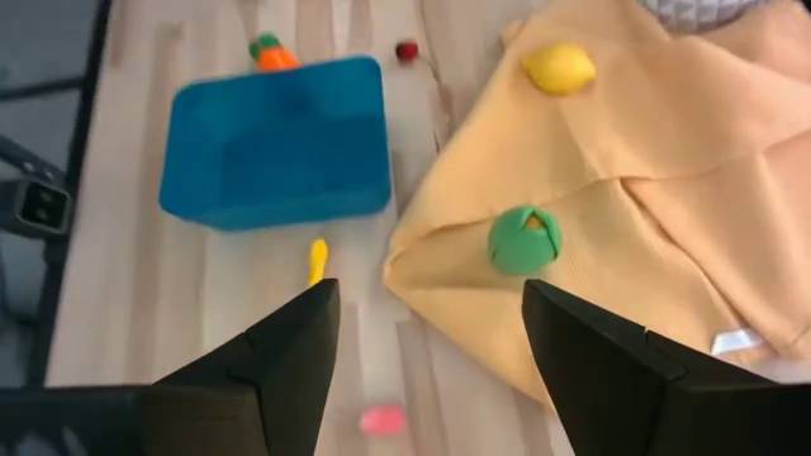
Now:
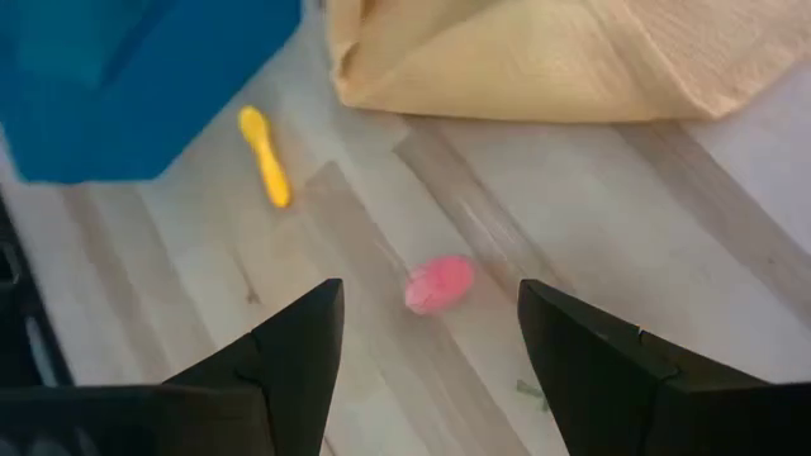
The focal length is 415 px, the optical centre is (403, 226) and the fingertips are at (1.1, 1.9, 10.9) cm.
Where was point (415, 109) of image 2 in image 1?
[420, 312]
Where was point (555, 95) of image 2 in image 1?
[494, 358]
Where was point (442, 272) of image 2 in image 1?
[387, 416]
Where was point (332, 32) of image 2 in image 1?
[399, 235]
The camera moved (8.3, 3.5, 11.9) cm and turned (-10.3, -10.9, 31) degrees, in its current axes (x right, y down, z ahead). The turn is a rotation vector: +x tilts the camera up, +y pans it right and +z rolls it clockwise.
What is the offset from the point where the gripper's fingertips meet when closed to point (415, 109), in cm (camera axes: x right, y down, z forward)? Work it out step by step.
In image 1: (420, 312)
Lens distortion: small
With the camera's turn undone = (420, 312) rotated by (10.3, 10.9, -31) degrees = (519, 199)
Parallax in x = 519 − 415 = 104 px
Pixels from centre = 519 − 403 = 116 px
Depth = (focal length × move right − pixels from centre × move ahead) ÷ parallax = (415 × 8.3 − 116 × 11.9) ÷ 104 = (3444.5 − 1380.4) ÷ 104 = 2064.1 ÷ 104 = 19.8 cm
Right of the camera = (x − centre x) × depth ÷ focal length = (415 − 403) × 19.8 ÷ 415 = 0.6 cm
Down from the camera = (y − centre y) × depth ÷ focal length = (109 − 226) × 19.8 ÷ 415 = -5.6 cm
Offset = (right, down, depth) − fingertips = (0.6, -5.6, 19.8) − (1.1, 1.9, 10.9) = (-0.5, -7.5, 8.9) cm
Between the fingers? no
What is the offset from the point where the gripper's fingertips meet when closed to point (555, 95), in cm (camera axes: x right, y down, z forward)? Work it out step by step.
In image 1: (494, 358)
Lens distortion: small
With the camera's turn undone = (494, 358) rotated by (10.3, 10.9, -31) degrees = (613, 200)
Parallax in y = 200 − 95 = 105 px
Pixels from centre = 200 − 226 = -26 px
Depth = (focal length × move down − pixels from centre × move ahead) ÷ parallax = (415 × 3.5 − (-26) × 11.9) ÷ 105 = (1452.5 − (-309.4)) ÷ 105 = 1761.9 ÷ 105 = 16.8 cm
Right of the camera = (x − centre x) × depth ÷ focal length = (555 − 403) × 16.8 ÷ 415 = 6.2 cm
Down from the camera = (y − centre y) × depth ÷ focal length = (95 − 226) × 16.8 ÷ 415 = -5.3 cm
Offset = (right, down, depth) − fingertips = (6.2, -5.3, 16.8) − (1.1, 1.9, 10.9) = (5.1, -7.2, 5.9) cm
Between the fingers? no
